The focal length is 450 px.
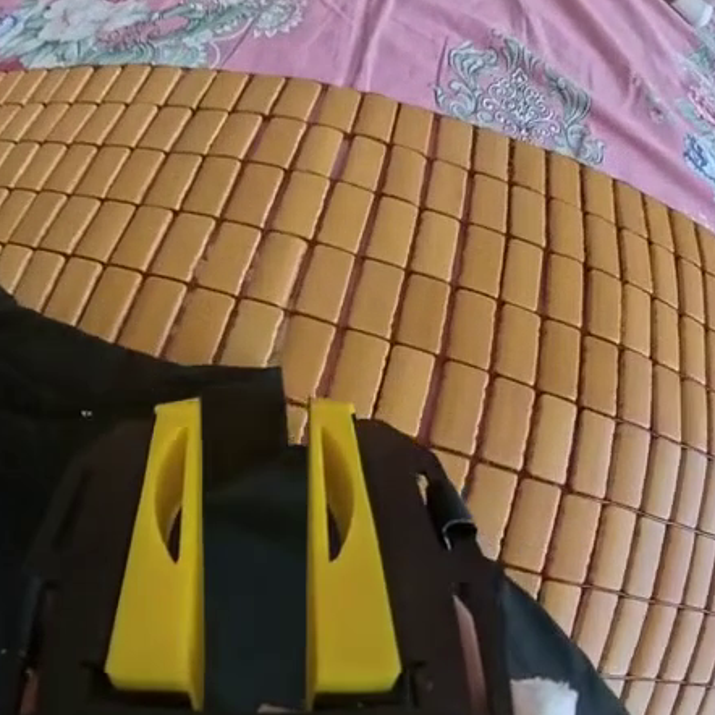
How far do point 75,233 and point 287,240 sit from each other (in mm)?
113

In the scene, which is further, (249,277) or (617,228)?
(617,228)

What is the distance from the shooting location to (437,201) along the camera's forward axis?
235 millimetres

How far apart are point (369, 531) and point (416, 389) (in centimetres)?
12.3

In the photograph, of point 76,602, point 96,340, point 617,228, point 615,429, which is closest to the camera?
point 76,602

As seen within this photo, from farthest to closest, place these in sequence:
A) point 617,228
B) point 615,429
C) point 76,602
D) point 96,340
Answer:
point 617,228, point 615,429, point 96,340, point 76,602

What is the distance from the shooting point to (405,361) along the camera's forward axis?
20.1 centimetres

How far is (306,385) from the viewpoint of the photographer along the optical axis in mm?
191

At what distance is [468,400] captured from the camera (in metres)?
0.200

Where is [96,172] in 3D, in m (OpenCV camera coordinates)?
(-0.143, -0.110, 0.218)

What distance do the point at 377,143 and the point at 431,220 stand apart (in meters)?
0.058

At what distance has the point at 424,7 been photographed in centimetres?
30.9

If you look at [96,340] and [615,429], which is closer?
[96,340]

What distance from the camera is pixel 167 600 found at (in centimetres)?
5.9

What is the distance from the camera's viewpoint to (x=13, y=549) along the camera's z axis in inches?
5.81

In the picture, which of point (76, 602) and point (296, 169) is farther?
point (296, 169)

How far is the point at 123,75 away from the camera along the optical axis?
0.821 feet

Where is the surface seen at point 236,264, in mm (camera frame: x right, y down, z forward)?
(-55, -45, 207)

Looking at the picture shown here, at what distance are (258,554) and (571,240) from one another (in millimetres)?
226

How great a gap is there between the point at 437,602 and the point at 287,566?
106 millimetres

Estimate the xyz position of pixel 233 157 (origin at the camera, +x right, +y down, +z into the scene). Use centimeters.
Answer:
(-6.3, -11.1, 23.0)

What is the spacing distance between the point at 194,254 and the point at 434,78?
20.1 centimetres

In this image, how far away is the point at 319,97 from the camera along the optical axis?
0.255 m
